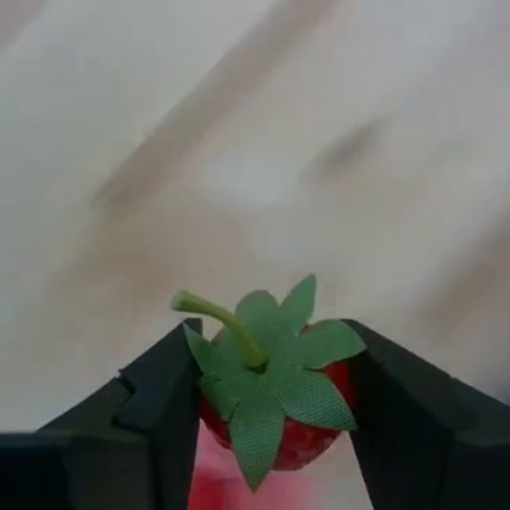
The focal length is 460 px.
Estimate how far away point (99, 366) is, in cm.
14.5
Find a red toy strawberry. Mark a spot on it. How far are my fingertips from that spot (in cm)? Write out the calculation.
Where the fingertips would meet: at (269, 341), depth ≈ 11.0 cm
Red toy strawberry: at (276, 397), depth ≈ 8.4 cm
Ahead = object depth − fingertip depth = 8.4 − 11.0 = -2.6 cm
Right of the fingertips ≈ -0.1 cm
Down from the fingertips ≈ 0.6 cm
Total distance = √(ahead² + right² + down²) = √((-2.6)² + (-0.1)² + 0.6²) = 2.7 cm
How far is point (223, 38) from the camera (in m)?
0.13
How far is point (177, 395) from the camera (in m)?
0.07
